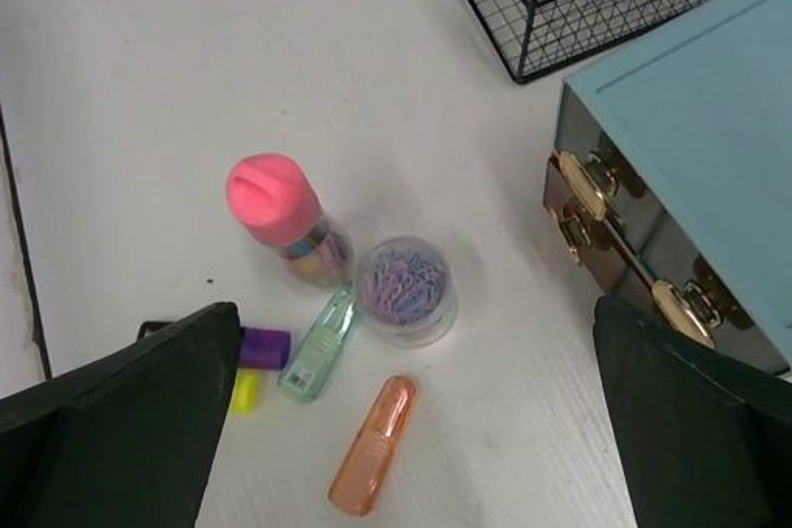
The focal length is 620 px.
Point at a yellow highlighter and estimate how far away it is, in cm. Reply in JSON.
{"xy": [246, 391], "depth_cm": 38.9}
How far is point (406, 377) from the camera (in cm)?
39.8
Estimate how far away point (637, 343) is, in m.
0.119
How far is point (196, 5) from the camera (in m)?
0.529
